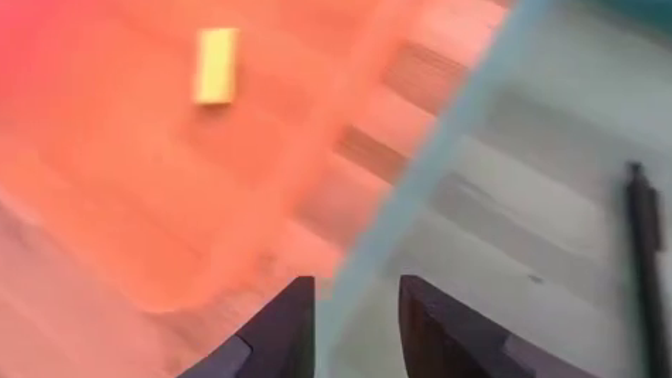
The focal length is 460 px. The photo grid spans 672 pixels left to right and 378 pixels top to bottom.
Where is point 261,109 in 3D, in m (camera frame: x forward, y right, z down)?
(0.266, -0.044, -0.045)

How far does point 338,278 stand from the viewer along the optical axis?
23.9cm

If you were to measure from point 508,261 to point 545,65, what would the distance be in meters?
0.105

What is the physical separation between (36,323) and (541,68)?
317 mm

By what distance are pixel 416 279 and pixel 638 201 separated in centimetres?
17.4

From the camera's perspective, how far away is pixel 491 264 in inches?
9.03

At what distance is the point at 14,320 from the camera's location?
25.7 centimetres

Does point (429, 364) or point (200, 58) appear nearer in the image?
point (429, 364)

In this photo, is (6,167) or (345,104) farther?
(6,167)

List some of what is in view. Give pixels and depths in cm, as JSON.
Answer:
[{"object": "black pen", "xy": [644, 266], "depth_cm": 21.7}]

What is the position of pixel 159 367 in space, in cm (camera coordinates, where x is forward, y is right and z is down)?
(24.0, -9.7, 9.8)

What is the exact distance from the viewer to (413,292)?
9.4cm

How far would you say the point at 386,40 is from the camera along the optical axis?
0.867 ft

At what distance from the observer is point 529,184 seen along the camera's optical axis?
0.772 feet

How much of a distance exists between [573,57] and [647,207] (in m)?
0.085

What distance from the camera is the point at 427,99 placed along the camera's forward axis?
253mm

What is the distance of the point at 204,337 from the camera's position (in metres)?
0.241

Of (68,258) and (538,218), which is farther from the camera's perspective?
(68,258)
